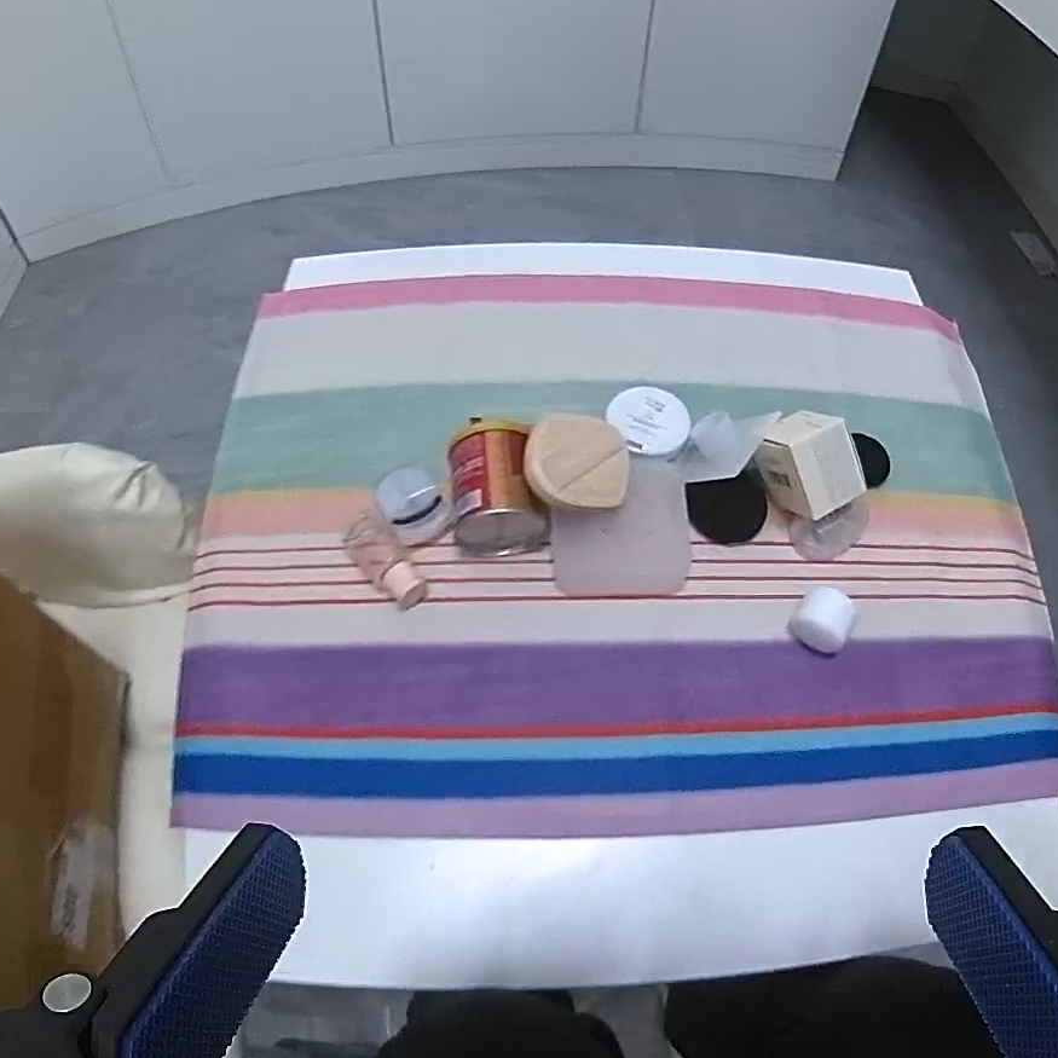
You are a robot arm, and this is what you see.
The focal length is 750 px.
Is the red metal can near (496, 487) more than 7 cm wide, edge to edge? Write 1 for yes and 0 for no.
0

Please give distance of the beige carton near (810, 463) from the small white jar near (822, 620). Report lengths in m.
Approximately 0.097 m.

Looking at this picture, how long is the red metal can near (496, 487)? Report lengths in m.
around 0.085 m

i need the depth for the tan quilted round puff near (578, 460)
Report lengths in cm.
Estimated at 43.7 cm.

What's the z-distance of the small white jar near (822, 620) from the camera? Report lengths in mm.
444 mm, roughly.

